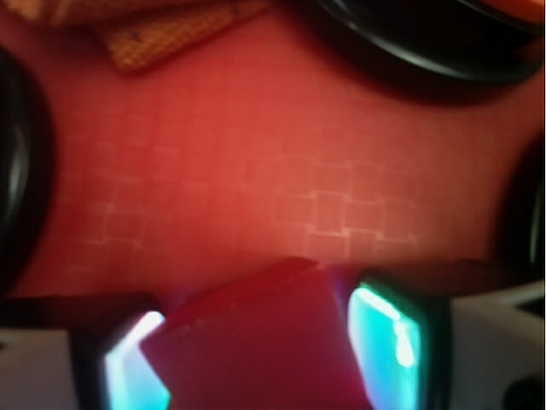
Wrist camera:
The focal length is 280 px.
tray floor in frame: Y.
which nearer the block @ (256, 333) vs the spot at (154, 144): block @ (256, 333)
depth at the spot at (351, 105) (cm): 6.9
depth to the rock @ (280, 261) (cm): No rock visible.
